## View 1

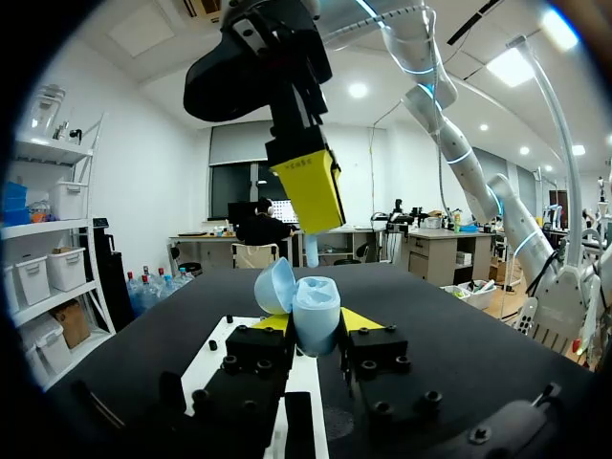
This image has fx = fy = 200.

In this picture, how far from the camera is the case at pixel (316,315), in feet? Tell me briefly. The case at pixel (316,315) sits about 0.3 feet away.
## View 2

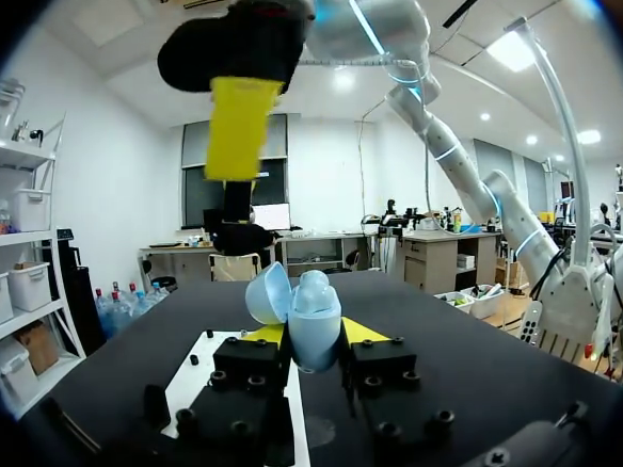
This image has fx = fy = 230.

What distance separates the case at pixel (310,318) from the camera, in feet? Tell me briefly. Maybe 0.3 feet.
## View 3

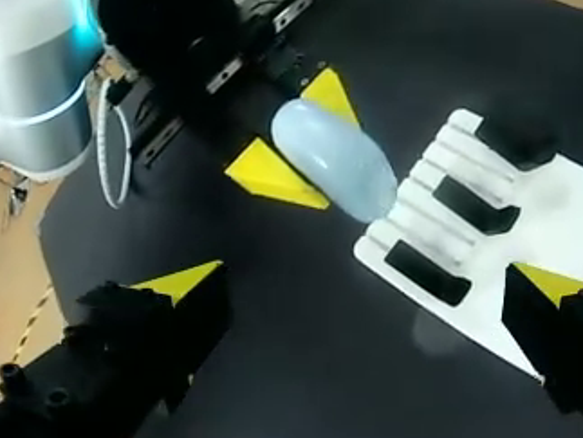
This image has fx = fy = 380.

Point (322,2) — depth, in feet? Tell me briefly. Point (322,2) sits about 1.4 feet away.
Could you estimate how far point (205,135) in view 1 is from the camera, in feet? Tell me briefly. Its depth is about 9.1 feet.
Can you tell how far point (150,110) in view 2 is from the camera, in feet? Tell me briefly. Depth: 6.6 feet.
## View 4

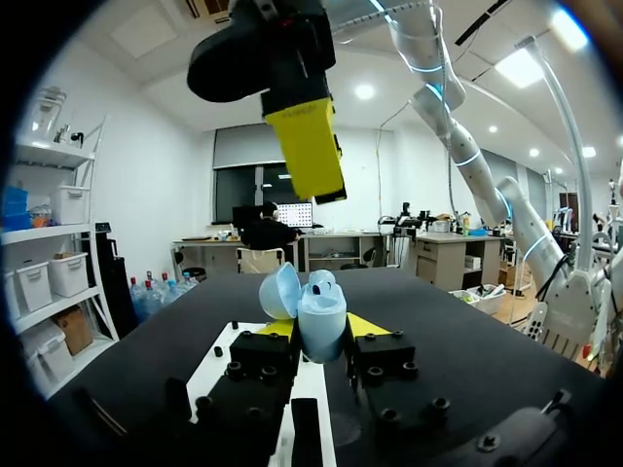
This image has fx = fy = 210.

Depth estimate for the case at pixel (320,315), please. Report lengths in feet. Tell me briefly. It's roughly 0.3 feet from the lens.
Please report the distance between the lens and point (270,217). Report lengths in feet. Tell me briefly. It's roughly 6.9 feet from the lens.
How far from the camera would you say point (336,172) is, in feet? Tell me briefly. It's about 0.3 feet away.
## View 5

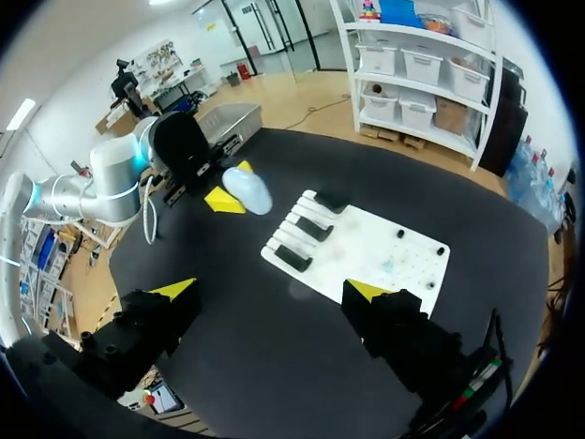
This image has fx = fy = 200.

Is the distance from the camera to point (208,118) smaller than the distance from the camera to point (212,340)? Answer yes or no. no
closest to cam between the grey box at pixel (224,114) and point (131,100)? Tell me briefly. Going with the grey box at pixel (224,114).
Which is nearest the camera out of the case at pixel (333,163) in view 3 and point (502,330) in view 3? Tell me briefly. That's the case at pixel (333,163) in view 3.
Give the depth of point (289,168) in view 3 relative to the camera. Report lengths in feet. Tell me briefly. Roughly 0.5 feet from the viewpoint.
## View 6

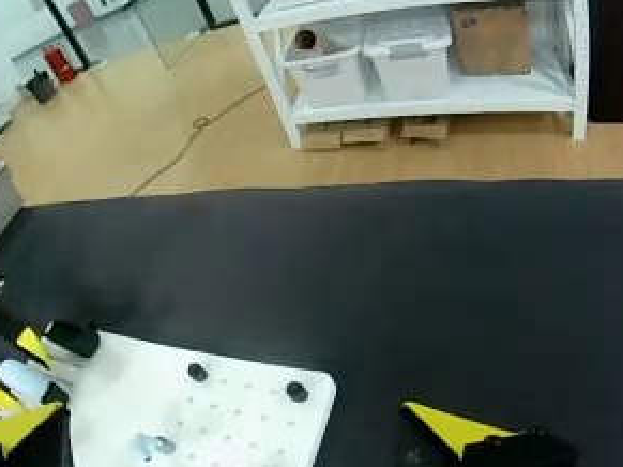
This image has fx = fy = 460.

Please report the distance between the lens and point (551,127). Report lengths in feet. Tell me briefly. 4.9 feet, roughly.
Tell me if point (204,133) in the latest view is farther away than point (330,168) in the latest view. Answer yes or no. yes
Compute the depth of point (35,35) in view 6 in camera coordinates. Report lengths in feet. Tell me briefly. I'd say 11.9 feet.
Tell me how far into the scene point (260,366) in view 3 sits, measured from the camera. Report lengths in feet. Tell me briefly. Point (260,366) in view 3 sits about 1.0 feet away.
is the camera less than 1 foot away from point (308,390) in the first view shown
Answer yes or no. yes
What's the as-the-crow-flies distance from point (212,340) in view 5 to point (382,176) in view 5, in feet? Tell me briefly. Around 1.5 feet.
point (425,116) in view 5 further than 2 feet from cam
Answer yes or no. yes
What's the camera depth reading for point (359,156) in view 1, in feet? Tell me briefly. The depth is 9.6 feet.
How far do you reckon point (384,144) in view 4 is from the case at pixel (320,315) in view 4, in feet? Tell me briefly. About 11.1 feet, straight-line.
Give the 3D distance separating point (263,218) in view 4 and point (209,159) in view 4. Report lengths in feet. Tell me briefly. ~5.8 feet
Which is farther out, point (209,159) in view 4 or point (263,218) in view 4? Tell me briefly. Looks like point (209,159) in view 4.
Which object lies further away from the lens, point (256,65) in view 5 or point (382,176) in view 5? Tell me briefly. Point (256,65) in view 5, it's more distant.
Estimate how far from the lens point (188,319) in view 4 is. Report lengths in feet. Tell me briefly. Somewhere near 1.0 feet.
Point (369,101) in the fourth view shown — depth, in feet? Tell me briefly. I'd say 7.2 feet.
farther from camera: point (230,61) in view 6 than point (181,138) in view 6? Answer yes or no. yes
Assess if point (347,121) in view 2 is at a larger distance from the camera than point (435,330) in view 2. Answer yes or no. yes
